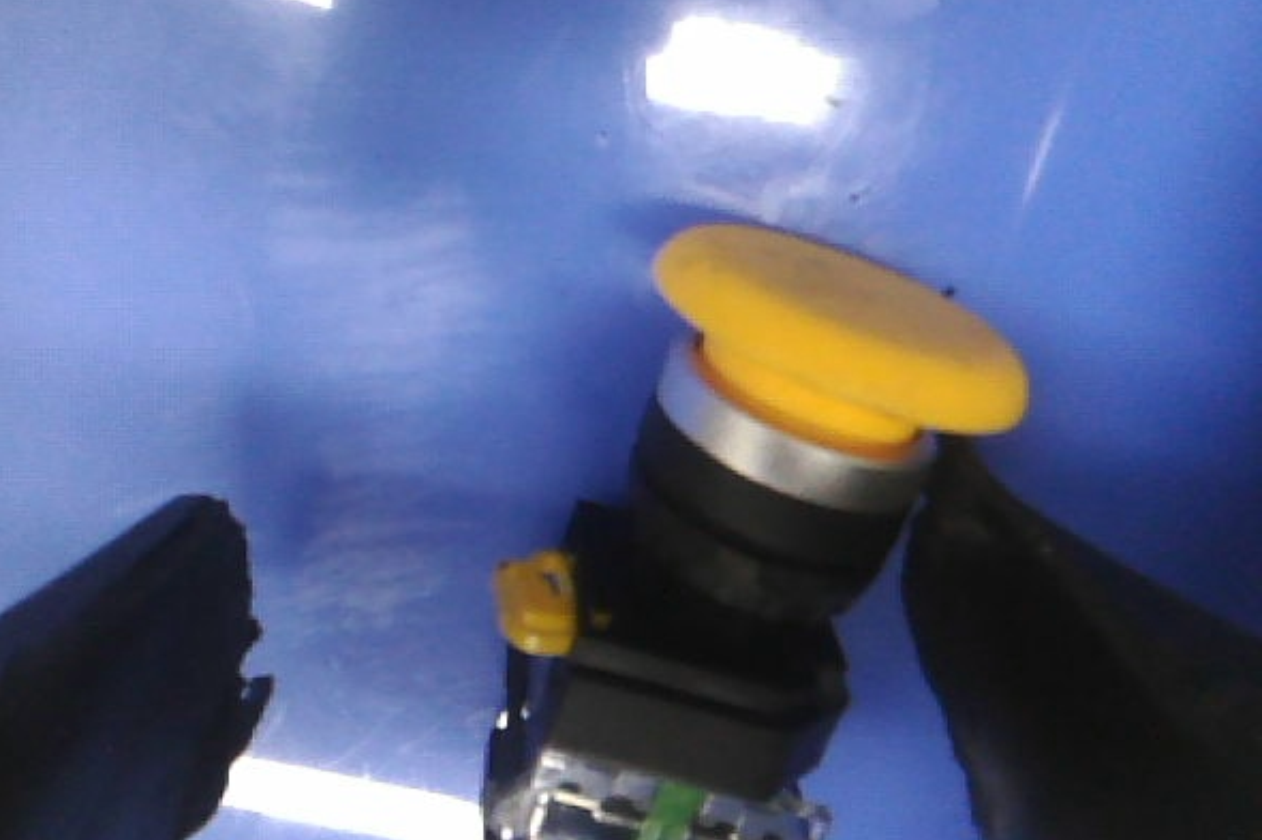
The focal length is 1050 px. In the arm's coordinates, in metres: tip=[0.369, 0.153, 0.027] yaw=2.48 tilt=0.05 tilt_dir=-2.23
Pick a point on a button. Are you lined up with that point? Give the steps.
Button: at (792, 494)
Spot straight below the gripper: (575, 620)
Error right in the picture ≈ 0.020 m
Error up in the picture ≈ 0.021 m
Picture right, in the arm's axes = (cos(yaw), sin(yaw)) = (cos(2.48), sin(2.48)) = (-0.789, 0.614)
Picture up, in the arm's axes = (-sin(yaw), cos(yaw)) = (-0.614, -0.789)
Move = error right × picture right + error up × picture up = 0.020 × (-0.789, 0.614) + 0.021 × (-0.614, -0.789) = (-0.029, -0.004) m
Goal = tip + move = (0.369, 0.153) + (-0.029, -0.004) = (0.340, 0.149) m
Length of the move = √((-0.029)² + (-0.004)²) = 0.029 m
Lined up (within 0.02 m)? 0.029 ≥ 0.02, so no
